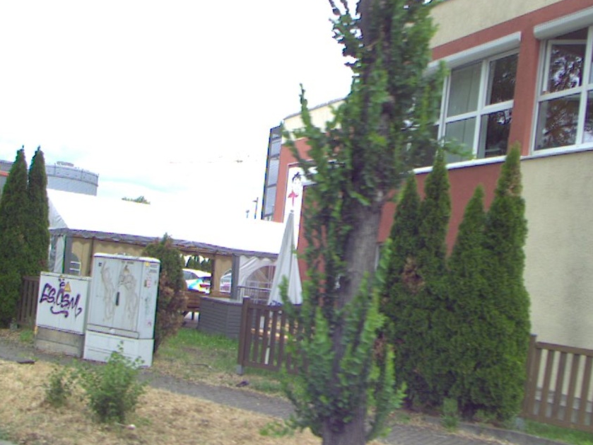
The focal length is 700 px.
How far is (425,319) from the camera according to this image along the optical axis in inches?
331

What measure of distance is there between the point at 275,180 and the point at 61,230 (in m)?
10.3

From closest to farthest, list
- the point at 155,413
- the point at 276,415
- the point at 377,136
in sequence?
the point at 377,136, the point at 155,413, the point at 276,415

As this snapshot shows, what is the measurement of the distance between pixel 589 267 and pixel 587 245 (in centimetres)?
31

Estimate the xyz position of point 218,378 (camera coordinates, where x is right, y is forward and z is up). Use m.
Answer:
(-1.15, 9.98, -2.19)

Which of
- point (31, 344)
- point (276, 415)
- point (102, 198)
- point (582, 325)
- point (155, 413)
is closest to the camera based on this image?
point (155, 413)

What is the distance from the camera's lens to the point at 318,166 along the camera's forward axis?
4885 mm

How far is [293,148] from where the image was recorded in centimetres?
507

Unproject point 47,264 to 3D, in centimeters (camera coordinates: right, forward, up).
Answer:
(-481, 1336, -79)

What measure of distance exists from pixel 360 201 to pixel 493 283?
13.5 ft

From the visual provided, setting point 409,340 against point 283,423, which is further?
point 409,340

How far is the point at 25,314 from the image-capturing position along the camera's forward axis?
42.5 ft

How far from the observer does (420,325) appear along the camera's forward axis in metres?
8.43

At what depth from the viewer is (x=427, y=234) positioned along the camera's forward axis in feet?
28.6

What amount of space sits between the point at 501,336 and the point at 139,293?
519 cm

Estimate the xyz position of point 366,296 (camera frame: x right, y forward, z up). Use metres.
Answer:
(0.47, 4.67, -0.48)

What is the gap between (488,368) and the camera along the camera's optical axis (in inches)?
319

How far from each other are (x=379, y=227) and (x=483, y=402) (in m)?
4.07

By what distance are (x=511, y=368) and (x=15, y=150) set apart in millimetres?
9794

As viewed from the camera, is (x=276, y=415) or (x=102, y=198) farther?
(x=102, y=198)

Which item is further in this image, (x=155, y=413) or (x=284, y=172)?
(x=284, y=172)

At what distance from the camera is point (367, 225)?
4.80m

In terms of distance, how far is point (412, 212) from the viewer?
8.98 meters
